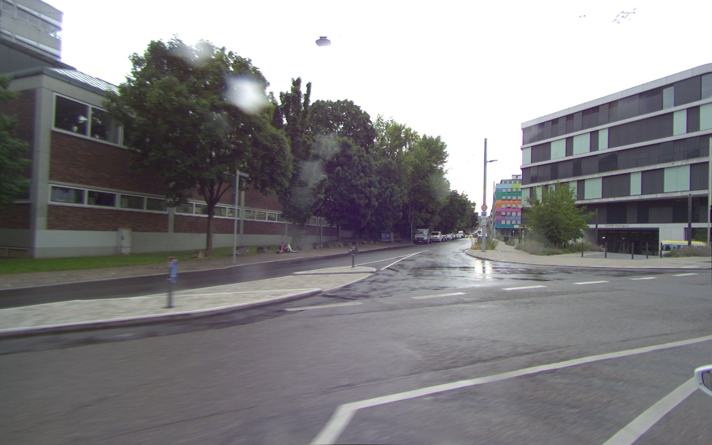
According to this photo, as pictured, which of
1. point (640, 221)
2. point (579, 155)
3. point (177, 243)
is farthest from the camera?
point (579, 155)

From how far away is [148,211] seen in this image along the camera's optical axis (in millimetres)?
21701

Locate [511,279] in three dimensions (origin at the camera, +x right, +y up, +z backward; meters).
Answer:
(4.68, -1.61, -11.23)

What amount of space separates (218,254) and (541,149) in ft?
204

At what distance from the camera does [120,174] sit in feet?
65.7

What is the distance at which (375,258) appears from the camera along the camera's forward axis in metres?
20.3

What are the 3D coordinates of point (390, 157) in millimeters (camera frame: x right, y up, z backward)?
(4455, 9143, -50978)

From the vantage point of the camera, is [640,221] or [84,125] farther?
[640,221]

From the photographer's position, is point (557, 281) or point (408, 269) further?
point (408, 269)

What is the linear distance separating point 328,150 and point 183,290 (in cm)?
2654

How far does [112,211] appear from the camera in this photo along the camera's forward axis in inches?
771

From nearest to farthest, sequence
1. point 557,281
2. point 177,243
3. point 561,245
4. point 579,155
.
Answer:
point 557,281 < point 177,243 < point 561,245 < point 579,155

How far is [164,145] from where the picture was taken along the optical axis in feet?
63.2

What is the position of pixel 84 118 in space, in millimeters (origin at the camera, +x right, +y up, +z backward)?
(-13605, 5076, -18098)

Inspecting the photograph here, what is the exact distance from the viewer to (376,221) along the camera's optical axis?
147 ft

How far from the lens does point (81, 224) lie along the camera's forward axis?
712 inches

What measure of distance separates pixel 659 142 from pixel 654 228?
11007mm

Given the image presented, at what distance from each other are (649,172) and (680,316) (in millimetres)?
52957

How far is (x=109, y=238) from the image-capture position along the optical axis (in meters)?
19.4

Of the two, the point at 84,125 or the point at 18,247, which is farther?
the point at 84,125

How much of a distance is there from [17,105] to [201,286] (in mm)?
14954

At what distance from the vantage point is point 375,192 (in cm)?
4317

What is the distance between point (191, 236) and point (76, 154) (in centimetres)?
852
